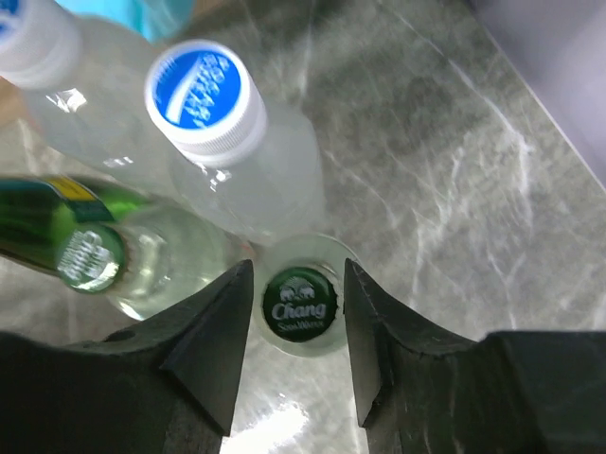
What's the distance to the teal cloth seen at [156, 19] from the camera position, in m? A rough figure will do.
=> 0.28 m
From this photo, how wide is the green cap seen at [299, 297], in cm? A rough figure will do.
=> 3 cm
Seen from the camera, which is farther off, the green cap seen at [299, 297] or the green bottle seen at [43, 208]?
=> the green bottle
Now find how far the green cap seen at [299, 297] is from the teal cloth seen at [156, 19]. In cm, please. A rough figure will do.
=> 26 cm
